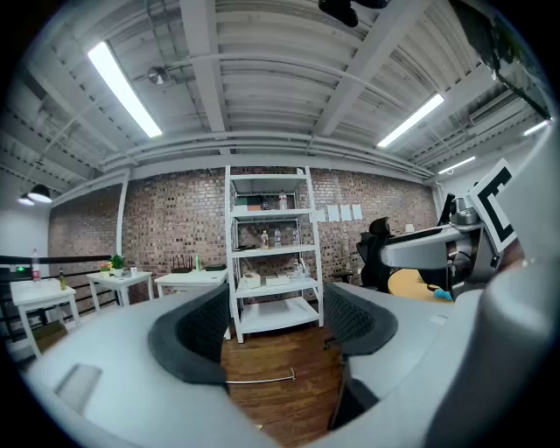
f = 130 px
Would the spot at (163, 180) be more than 3.9 m from the camera in this shot?
=> no
Which one is less deep in the scene, the spot at (386, 203) or the spot at (259, 160)?
=> the spot at (259, 160)
What's the camera depth reading for the spot at (311, 161)?
=> 2.20 m
